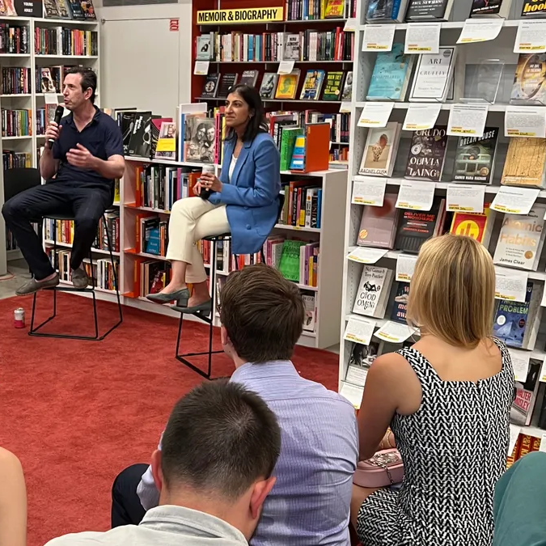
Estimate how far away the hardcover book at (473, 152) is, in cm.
366.6
